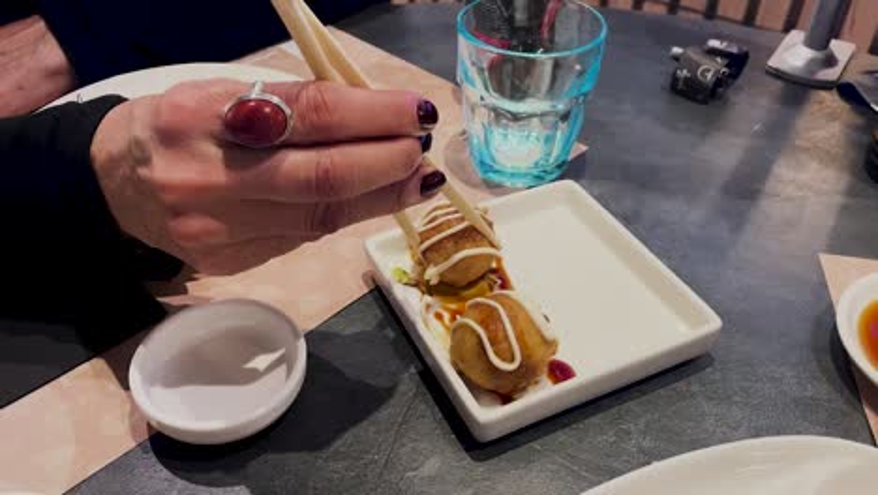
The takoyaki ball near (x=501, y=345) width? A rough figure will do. 4 cm
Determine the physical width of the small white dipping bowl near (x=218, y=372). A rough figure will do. 8 cm
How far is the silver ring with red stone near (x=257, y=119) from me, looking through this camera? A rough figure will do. 40 cm
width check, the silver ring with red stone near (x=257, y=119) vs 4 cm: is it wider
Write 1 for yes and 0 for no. 0
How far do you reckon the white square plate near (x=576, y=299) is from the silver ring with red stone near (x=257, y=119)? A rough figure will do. 20 cm
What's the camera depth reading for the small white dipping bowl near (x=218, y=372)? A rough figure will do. 48 cm
